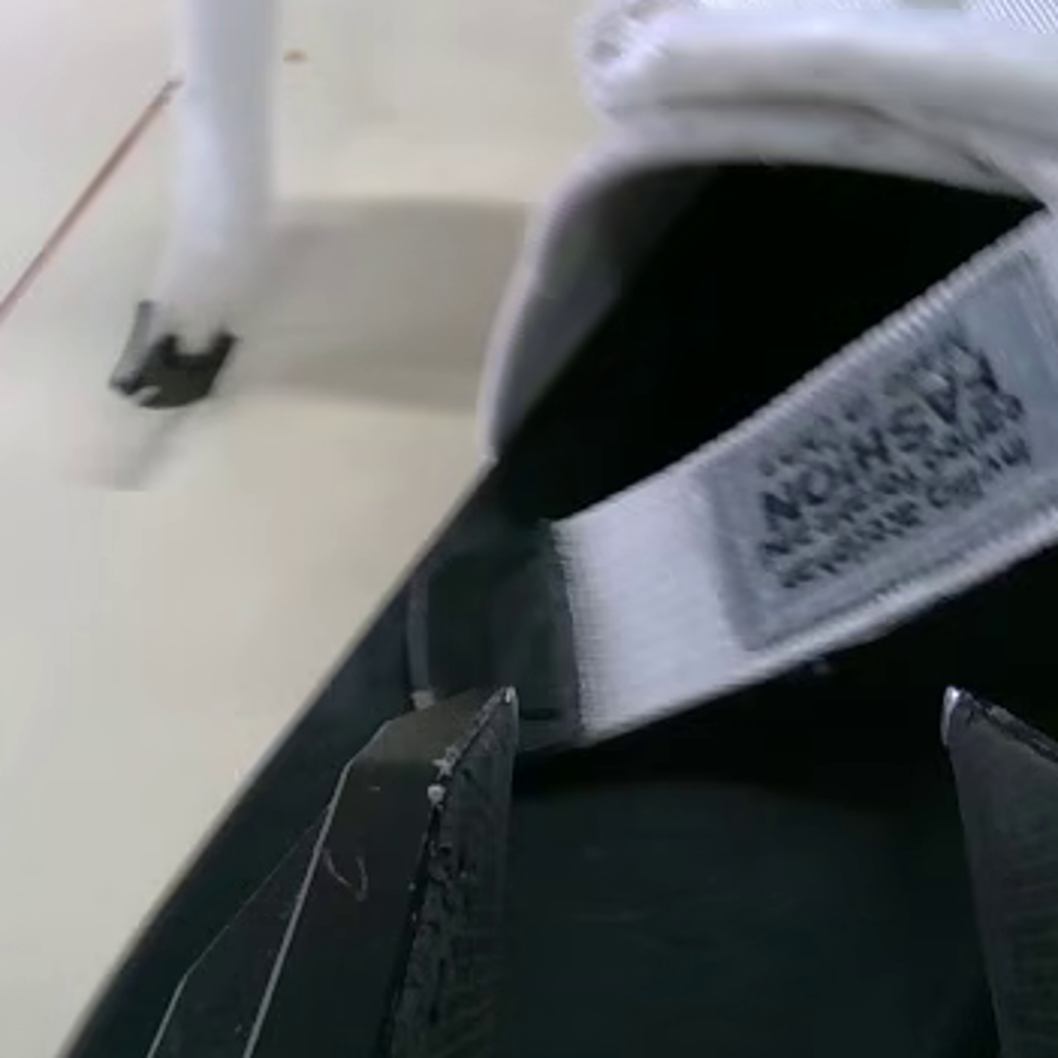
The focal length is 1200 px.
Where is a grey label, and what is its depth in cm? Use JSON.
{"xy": [966, 426], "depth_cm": 9.8}
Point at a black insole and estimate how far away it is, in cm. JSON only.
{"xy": [670, 848], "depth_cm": 10.0}
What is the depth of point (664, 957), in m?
0.09
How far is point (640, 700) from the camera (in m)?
0.12
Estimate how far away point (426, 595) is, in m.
0.11
